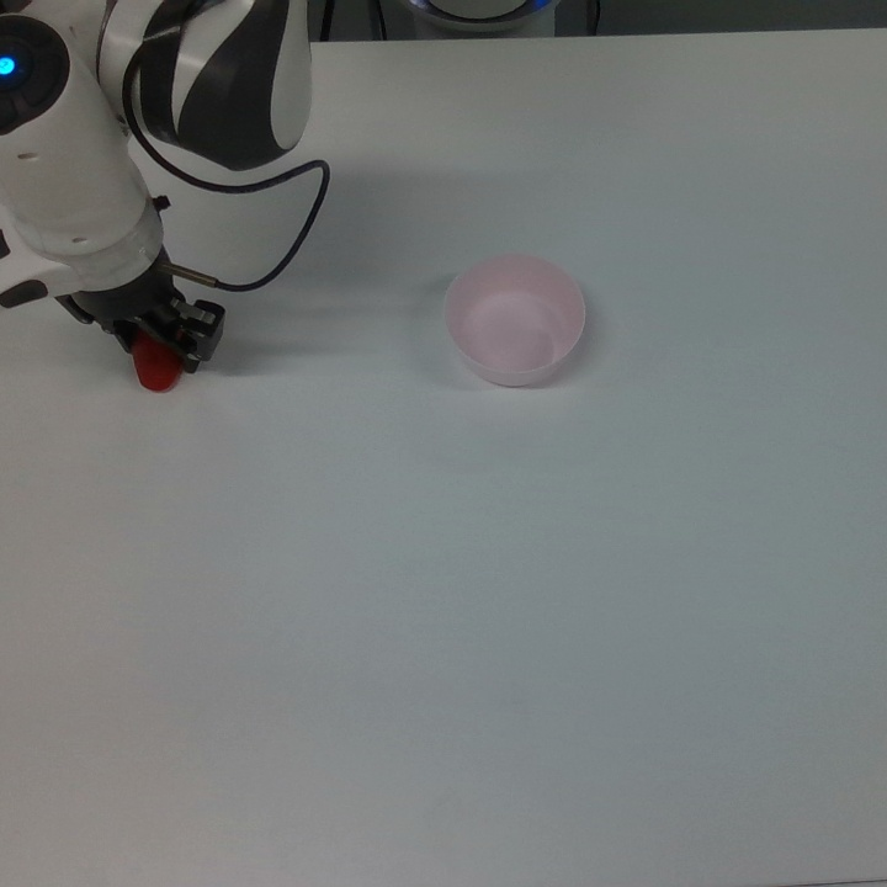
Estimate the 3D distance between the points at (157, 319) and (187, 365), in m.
0.079
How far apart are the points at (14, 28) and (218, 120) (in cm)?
11.7
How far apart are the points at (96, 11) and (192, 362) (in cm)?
32.6
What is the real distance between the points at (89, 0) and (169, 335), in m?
0.277
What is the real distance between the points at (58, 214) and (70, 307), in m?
0.225
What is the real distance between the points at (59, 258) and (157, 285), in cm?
9.2
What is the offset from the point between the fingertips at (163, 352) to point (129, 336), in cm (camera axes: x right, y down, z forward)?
-2.3, -1.2, -1.2
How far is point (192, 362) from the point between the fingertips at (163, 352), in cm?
3.7
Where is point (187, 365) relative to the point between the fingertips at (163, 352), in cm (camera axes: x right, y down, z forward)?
2.9, 1.2, -2.2
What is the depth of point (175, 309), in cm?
83.7
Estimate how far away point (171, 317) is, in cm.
83.4
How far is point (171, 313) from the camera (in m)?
0.832
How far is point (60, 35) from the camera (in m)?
0.617
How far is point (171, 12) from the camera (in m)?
0.667
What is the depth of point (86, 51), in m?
0.648
